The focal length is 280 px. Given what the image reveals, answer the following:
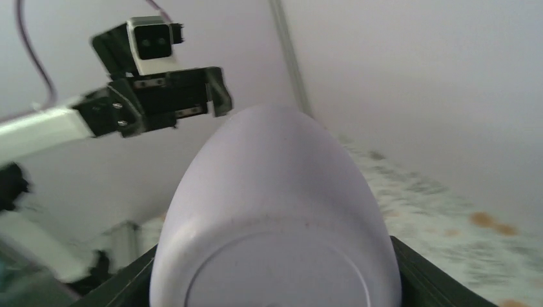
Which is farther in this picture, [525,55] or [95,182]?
[95,182]

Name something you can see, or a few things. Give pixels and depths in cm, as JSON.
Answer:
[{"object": "tumbler", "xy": [275, 193], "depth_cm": 6.0}]

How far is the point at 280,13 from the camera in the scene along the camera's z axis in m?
0.863

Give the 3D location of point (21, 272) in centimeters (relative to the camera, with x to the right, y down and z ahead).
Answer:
(-74.1, 35.3, 81.4)

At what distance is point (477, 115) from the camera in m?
0.487

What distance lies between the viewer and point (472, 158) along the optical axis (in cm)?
53.9

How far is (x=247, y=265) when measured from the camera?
0.193ft

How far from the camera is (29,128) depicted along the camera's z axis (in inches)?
15.75

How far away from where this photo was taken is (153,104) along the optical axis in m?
0.355

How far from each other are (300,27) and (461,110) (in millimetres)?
512

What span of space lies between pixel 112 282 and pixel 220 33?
2.807 feet

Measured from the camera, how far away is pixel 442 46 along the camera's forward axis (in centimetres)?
48.1

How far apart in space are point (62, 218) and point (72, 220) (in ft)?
0.091

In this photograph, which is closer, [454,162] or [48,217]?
[48,217]

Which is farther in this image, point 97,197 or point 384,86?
point 97,197

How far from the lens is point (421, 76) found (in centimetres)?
55.0

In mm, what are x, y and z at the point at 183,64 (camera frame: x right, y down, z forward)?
(-257, -259, 806)

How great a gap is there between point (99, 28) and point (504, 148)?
905 millimetres
